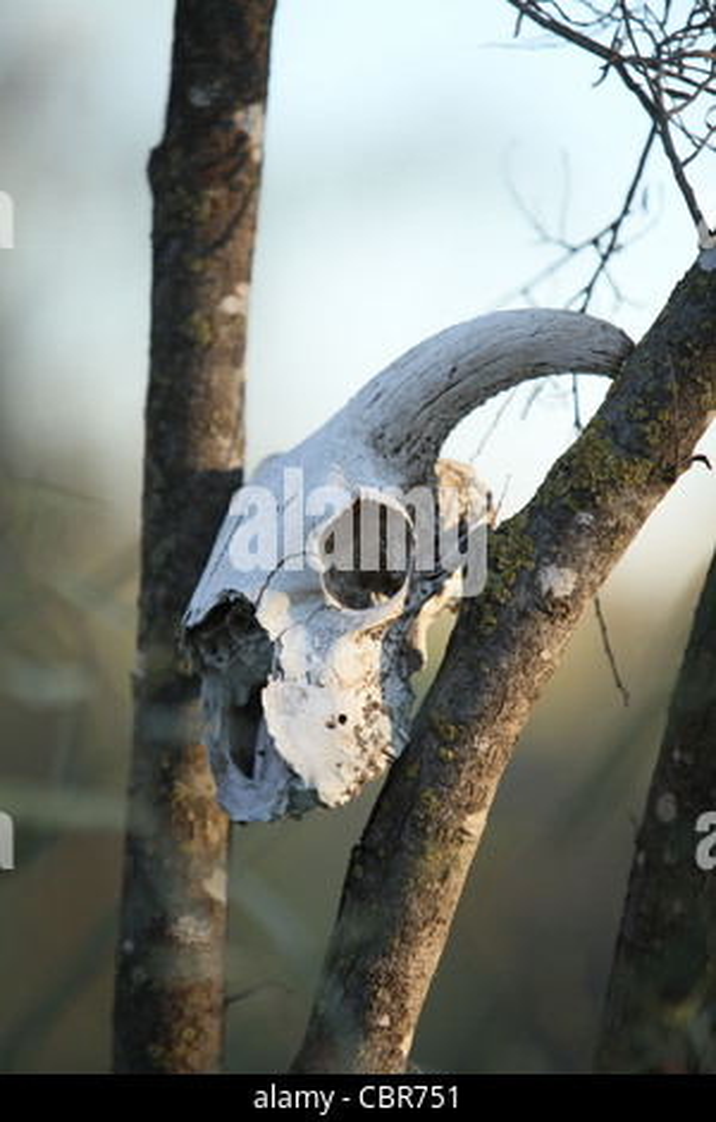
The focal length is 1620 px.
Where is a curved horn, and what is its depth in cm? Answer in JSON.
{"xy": [471, 378], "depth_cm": 72.2}
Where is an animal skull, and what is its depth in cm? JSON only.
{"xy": [323, 583], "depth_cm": 69.0}
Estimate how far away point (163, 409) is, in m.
0.843
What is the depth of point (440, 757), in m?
0.675
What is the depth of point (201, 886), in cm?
82.9
